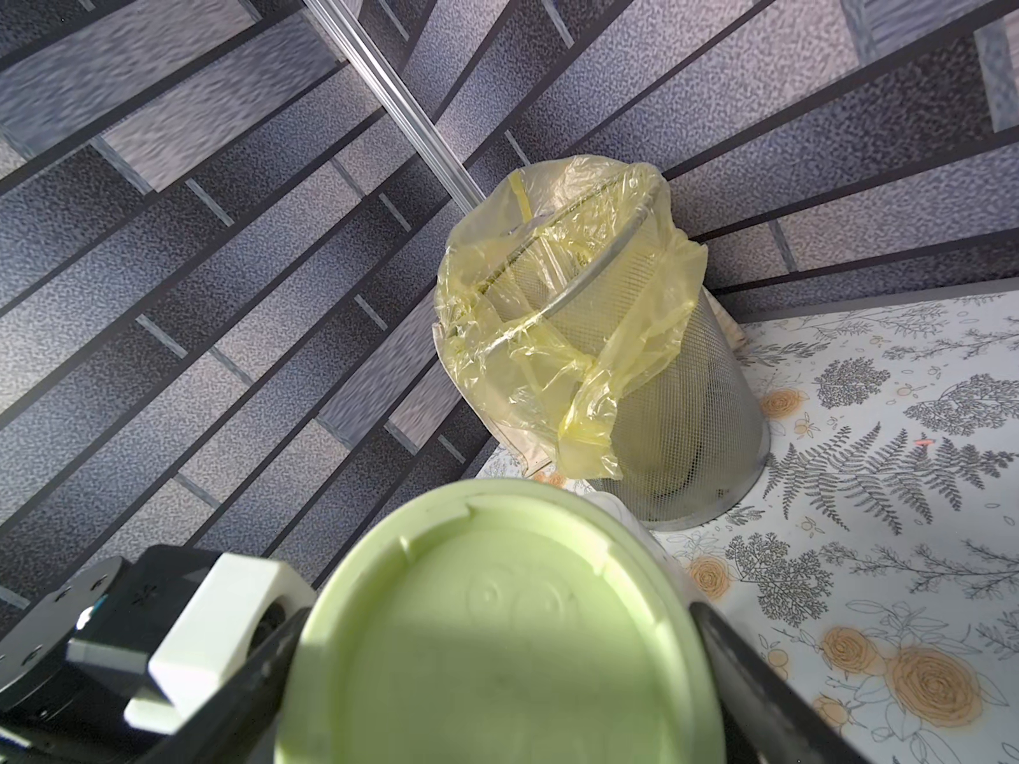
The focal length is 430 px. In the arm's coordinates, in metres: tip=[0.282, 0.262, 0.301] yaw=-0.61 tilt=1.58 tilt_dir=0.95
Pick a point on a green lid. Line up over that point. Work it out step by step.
Green lid: pixel (500, 638)
Going straight down, the gripper lands at: (499, 629)
Gap right in the image ~ 0.005 m
Gap up in the image ~ -0.007 m
Image right, in the arm's axes = (cos(yaw), sin(yaw)) = (cos(-0.61), sin(-0.61)) = (0.820, -0.573)
Image up, in the arm's axes = (-sin(yaw), cos(yaw)) = (0.573, 0.820)
Move = gap right * image right + gap up * image up = 0.005 * (0.820, -0.573) + (-0.007) * (0.573, 0.820) = (0.000, -0.009) m
New position = tip + move = (0.282, 0.262) + (0.000, -0.009) = (0.282, 0.253) m
Distance to move = sqrt(0.000**2 + (-0.009)**2) = 0.009 m
Lined up before the move (within 0.02 m)? 0.009 < 0.02, so yes
